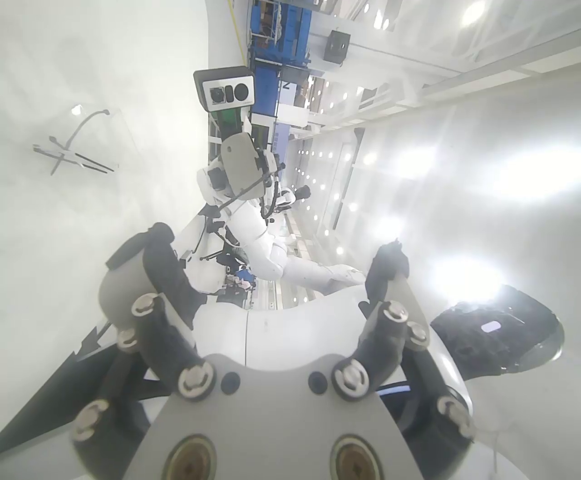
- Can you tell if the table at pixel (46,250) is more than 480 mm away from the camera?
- No.
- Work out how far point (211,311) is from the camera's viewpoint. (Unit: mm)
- 454 mm.
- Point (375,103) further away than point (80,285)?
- Yes.
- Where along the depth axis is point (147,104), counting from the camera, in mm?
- 364 mm.
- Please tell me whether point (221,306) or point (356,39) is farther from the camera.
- Point (356,39).
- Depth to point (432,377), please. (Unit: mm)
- 69 mm.
